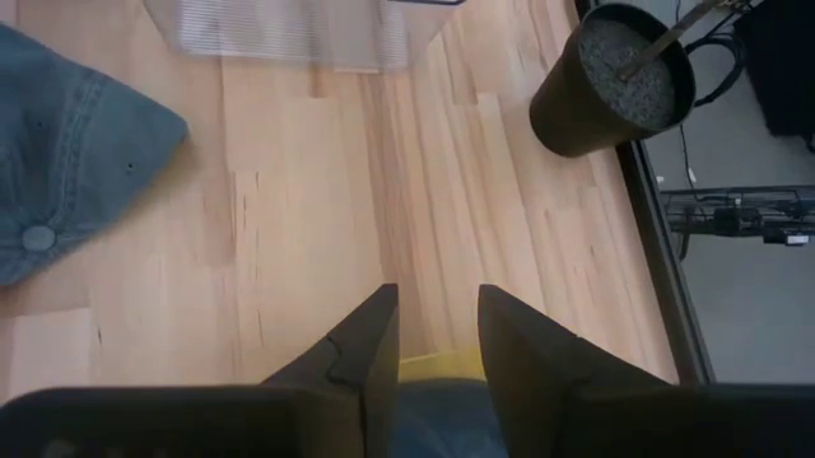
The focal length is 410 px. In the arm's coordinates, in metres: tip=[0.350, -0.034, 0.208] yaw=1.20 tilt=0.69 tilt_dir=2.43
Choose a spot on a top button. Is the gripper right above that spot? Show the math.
Top button: at (38, 235)
Spot straight below the gripper: (341, 334)
Error right in the image ≈ -0.202 m
Error up in the image ≈ 0.059 m
Image right, in the arm's axes = (cos(yaw), sin(yaw)) = (cos(1.20), sin(1.20)) = (0.362, 0.932)
Image up, in the arm's axes = (-sin(yaw), cos(yaw)) = (-0.932, 0.362)
Move = error right · image right + error up · image up = -0.202 · (0.362, 0.932) + 0.059 · (-0.932, 0.362) = (-0.128, -0.167) m
Goal = tip + move = (0.350, -0.034) + (-0.128, -0.167) = (0.222, -0.201) m
Length of the move = √((-0.128)² + (-0.167)²) = 0.210 m
Lined up (within 0.02 m)? 0.210 ≥ 0.02, so no
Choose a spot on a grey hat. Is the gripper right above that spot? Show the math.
Grey hat: at (92, 138)
Spot straight below the gripper: (341, 334)
Error right in the image ≈ -0.170 m
Error up in the image ≈ 0.117 m
Image right, in the arm's axes = (cos(yaw), sin(yaw)) = (cos(1.20), sin(1.20)) = (0.362, 0.932)
Image up, in the arm's axes = (-sin(yaw), cos(yaw)) = (-0.932, 0.362)
Move = error right · image right + error up · image up = -0.170 · (0.362, 0.932) + 0.117 · (-0.932, 0.362) = (-0.171, -0.116) m
Goal = tip + move = (0.350, -0.034) + (-0.171, -0.116) = (0.179, -0.150) m
Length of the move = √((-0.171)² + (-0.116)²) = 0.207 m
Lined up (within 0.02 m)? 0.207 ≥ 0.02, so no
